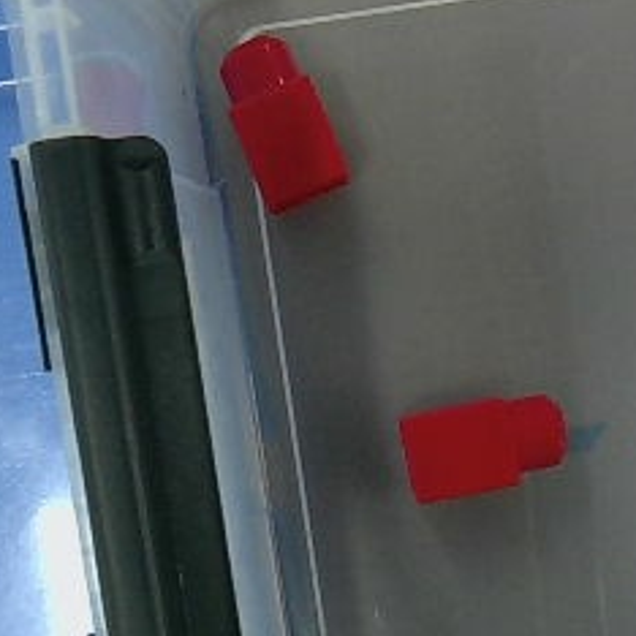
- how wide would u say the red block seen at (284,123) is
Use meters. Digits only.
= 0.032
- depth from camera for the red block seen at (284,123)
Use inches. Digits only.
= 17.0
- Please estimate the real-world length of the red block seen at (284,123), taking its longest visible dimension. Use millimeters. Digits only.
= 58
